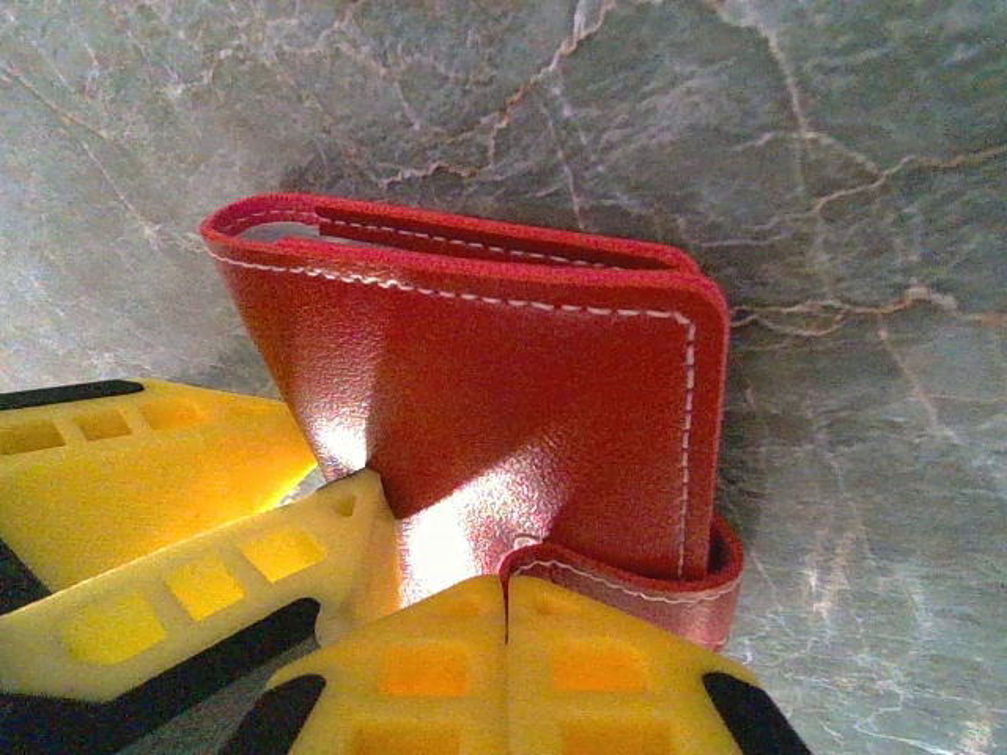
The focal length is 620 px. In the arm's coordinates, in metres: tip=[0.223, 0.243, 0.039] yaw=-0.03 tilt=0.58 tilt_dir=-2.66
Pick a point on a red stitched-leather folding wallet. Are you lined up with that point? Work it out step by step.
Red stitched-leather folding wallet: pixel (523, 376)
Spot straight below the gripper: (540, 557)
Gap right in the picture ≈ -0.004 m
Gap up in the picture ≈ 0.038 m
Picture right, in the arm's axes = (cos(yaw), sin(yaw)) = (cos(-0.03), sin(-0.03)) = (1.000, -0.030)
Picture up, in the arm's axes = (-sin(yaw), cos(yaw)) = (0.030, 1.000)
Move = gap right × picture right + gap up × picture up = -0.004 × (1.000, -0.030) + 0.038 × (0.030, 1.000) = (-0.003, 0.038) m
New position = tip + move = (0.223, 0.243) + (-0.003, 0.038) = (0.220, 0.281) m
Length of the move = √((-0.003)² + 0.038²) = 0.038 m
Lined up (within 0.02 m)? 0.038 ≥ 0.02, so no
